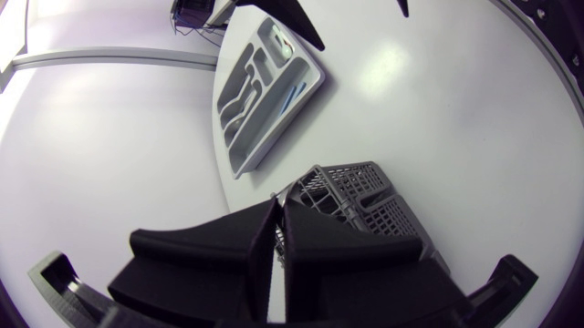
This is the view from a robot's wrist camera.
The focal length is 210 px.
Looking at this photo, what's the depth of the surface at <107, 189>, in millimetres? A rough figure will do.
It's roughly 525 millimetres from the lens.

Compared with the surface at <177, 281>, is the surface at <120, 116> closer to the camera?
no

So how far away from us is the surface at <364, 45> in this picture, in millimetres? A rough figure will do.
The camera is 282 millimetres from the surface at <364, 45>.

Find the distance between the surface at <364, 45> and the surface at <107, 189>. Measure in millimetres. A rough figure will do.
Best guess: 851 millimetres.

I'm trying to figure out if the surface at <420, 129> or the surface at <366, 10> is closer to the camera. Which?
Closer: the surface at <420, 129>

depth from camera for the surface at <210, 100>
Measure in millimetres. A rough figure will do.
About 1038 millimetres from the camera.

